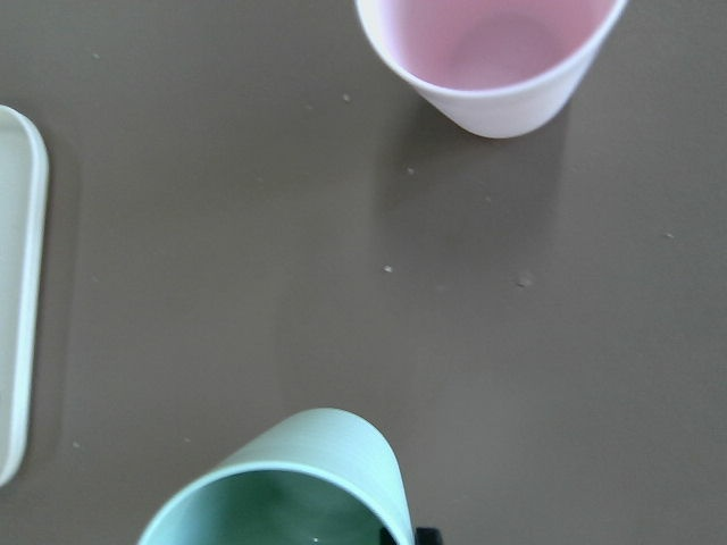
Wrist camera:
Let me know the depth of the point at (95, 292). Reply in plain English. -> The point at (95, 292) sits 0.321 m from the camera.
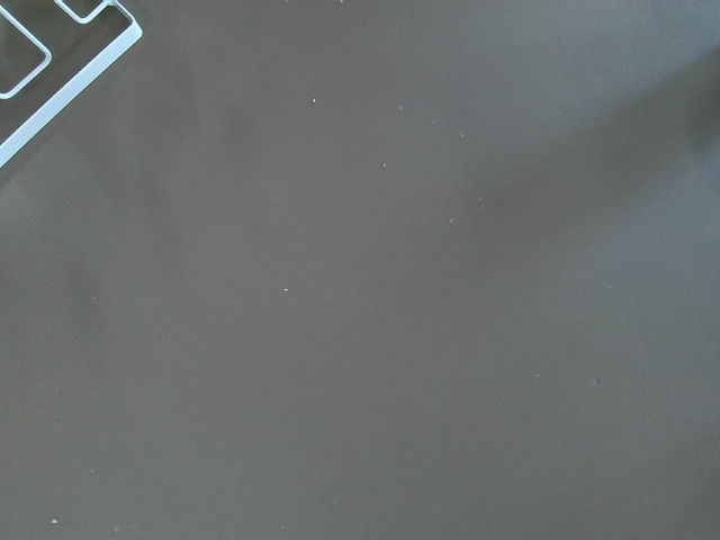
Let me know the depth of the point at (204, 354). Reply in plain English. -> The point at (204, 354) sits 0.342 m from the camera.
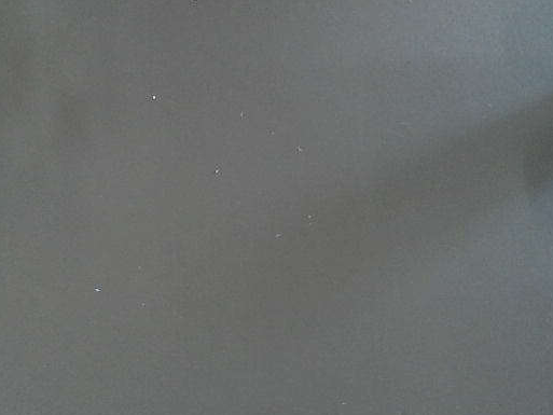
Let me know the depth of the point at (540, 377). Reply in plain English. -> The point at (540, 377) sits 0.347 m from the camera.
